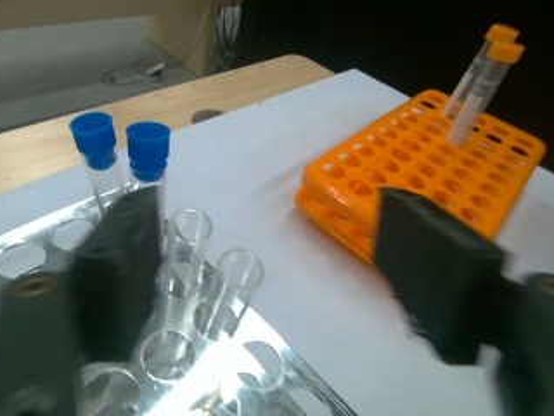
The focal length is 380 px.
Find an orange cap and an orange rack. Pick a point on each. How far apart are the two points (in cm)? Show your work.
Orange cap: pixel (504, 52), depth ~ 28.1 cm
Orange rack: pixel (471, 177), depth ~ 29.5 cm
Difference across the image ~ 9.4 cm
Depth difference = 29.5 - 28.1 = 1.4 cm
Total distance = sqrt(difference across the image**2 + depth difference**2) = sqrt(9.4**2 + 1.4**2) = 9.5 cm
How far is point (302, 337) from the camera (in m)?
0.23
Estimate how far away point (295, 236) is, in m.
0.29
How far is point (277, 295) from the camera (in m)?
0.25
